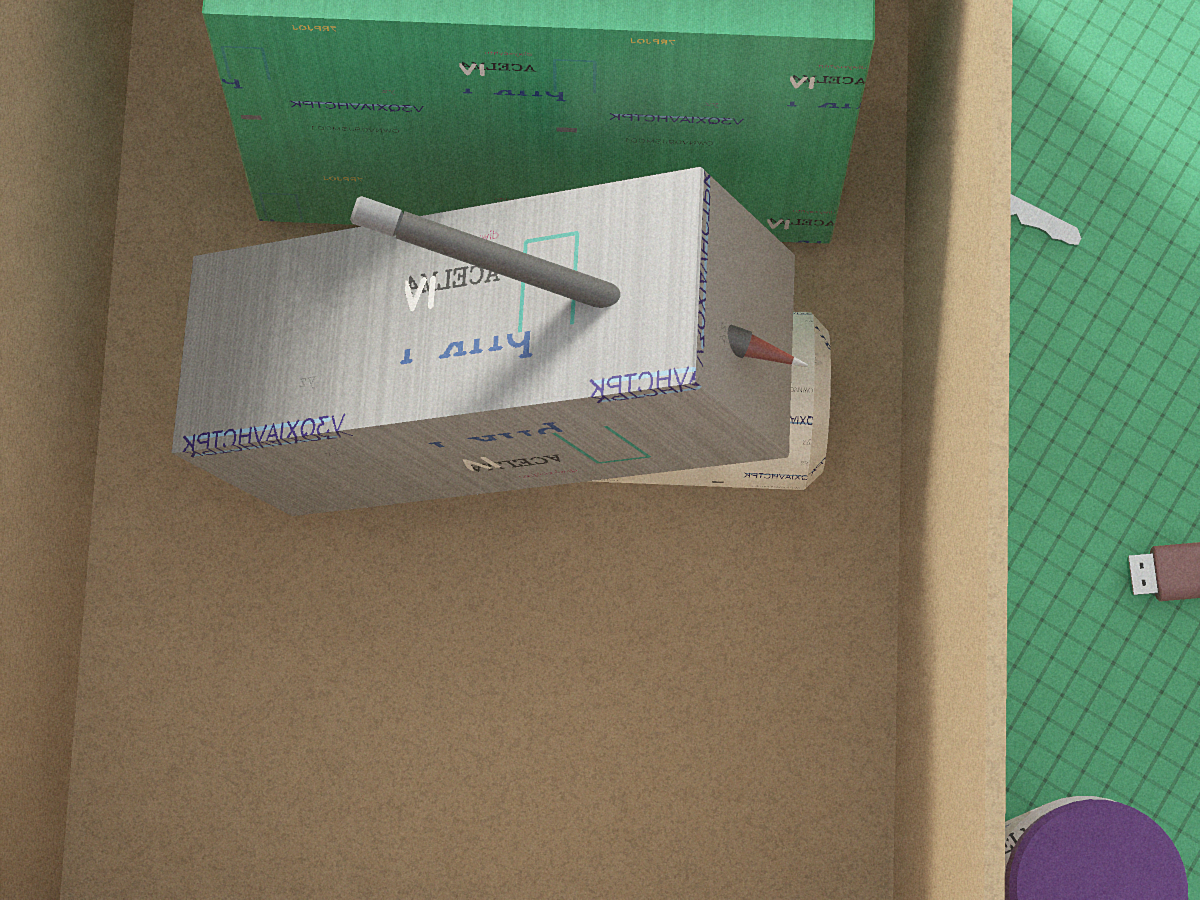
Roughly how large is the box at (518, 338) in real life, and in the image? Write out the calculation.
Actual size ≈ 20.2 cm
Opposite edges: (180, 378), (792, 306)
Size in pixels = sqrt((792 - 180)^2 + (378 - 306)^2) = 616 px
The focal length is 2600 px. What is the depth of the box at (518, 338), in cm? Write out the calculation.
Distance = focal length * actual size / size in pixels = 2600 * 20.2 / 616 = 85.3 cm
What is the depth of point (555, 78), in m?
0.836
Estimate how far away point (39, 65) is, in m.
0.821
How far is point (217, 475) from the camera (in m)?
0.867
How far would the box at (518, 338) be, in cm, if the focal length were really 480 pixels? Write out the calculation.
Distance = focal length * actual size / size in pixels = 480 * 20.2 / 616 = 15.7 cm
